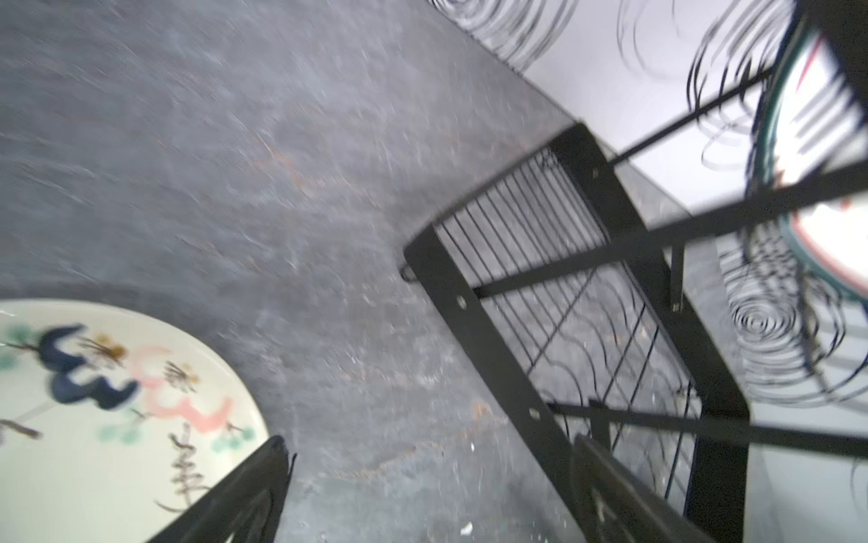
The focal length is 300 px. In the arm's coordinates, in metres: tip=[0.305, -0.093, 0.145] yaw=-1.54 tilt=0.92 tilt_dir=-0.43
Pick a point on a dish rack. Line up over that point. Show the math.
Dish rack: pixel (580, 353)
Spot straight below the gripper: (328, 411)
Gap right in the image ≈ 0.272 m
Gap up in the image ≈ 0.046 m
Image right, in the arm's axes = (cos(yaw), sin(yaw)) = (cos(-1.54), sin(-1.54)) = (0.031, -1.000)
Image up, in the arm's axes = (-sin(yaw), cos(yaw)) = (1.000, 0.031)
Move = gap right × image right + gap up × image up = 0.272 × (0.031, -1.000) + 0.046 × (1.000, 0.031) = (0.054, -0.271) m
Goal = tip + move = (0.305, -0.093) + (0.054, -0.271) = (0.359, -0.364) m
Distance to move = √(0.054² + (-0.271)²) = 0.276 m
Lined up before moving (within 0.02 m)? 0.276 ≥ 0.02, so no
